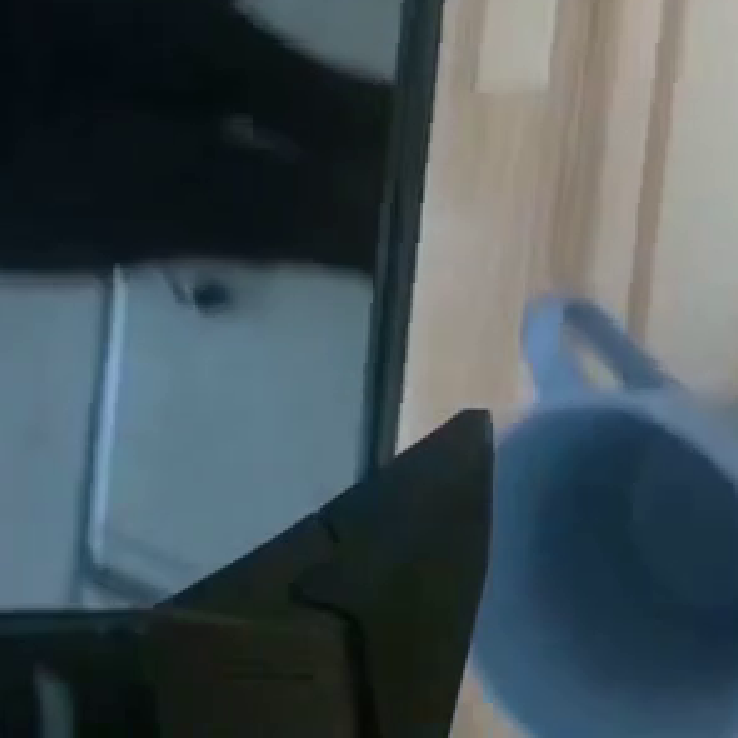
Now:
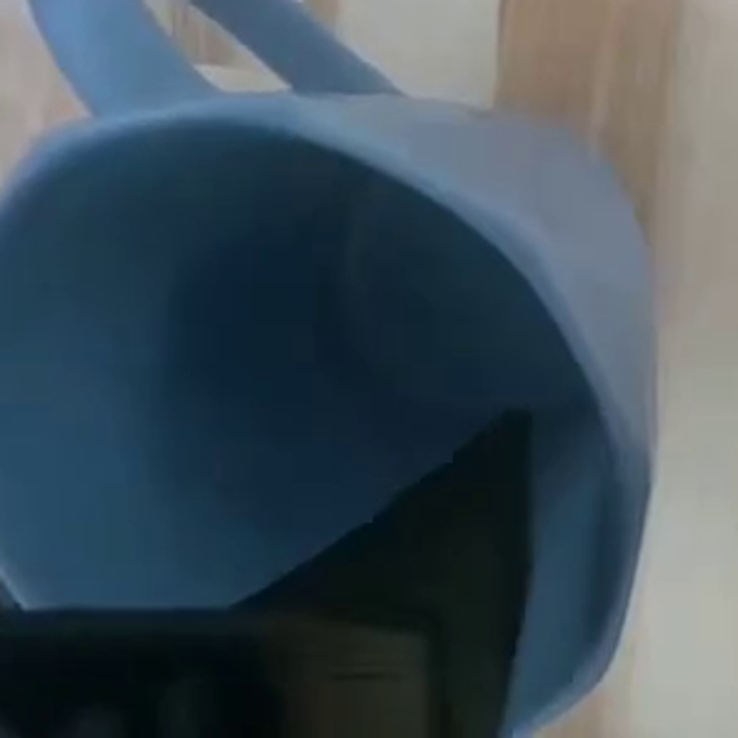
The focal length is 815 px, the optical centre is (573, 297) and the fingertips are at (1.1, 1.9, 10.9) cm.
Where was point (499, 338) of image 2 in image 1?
[721, 545]
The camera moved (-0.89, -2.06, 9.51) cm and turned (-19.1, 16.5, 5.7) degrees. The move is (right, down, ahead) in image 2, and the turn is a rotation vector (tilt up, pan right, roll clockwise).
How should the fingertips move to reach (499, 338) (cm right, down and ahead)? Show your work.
In image 1: (721, 545)
Lens distortion: small
With the camera's turn undone = (721, 545) rotated by (19.1, -16.5, -5.7) degrees = (491, 260)
Shift in y = 260 - 338 = -78 px
Pixels from centre = 260 - 297 = -37 px
Depth = (focal length * move down - pixels from centre * move ahead) / shift = (815 * (-2.06) - (-37) * 9.51) / (-78) = (-1678.9 - (-351.87)) / (-78) = -1327.03 / (-78) = 17.0 cm
Right of the camera = (x - centre x) * depth / focal length = (499 - 573) * 17.0 / 815 = -1.5 cm
Down from the camera = (y - centre y) * depth / focal length = (338 - 297) * 17.0 / 815 = 0.9 cm
From the fingertips = (right, down, depth) - fingertips = (-1.5, 0.9, 17.0) - (1.1, 1.9, 10.9) = (-2.6, -1.0, 6.1) cm
If I closed now, would that point be between the fingertips? no
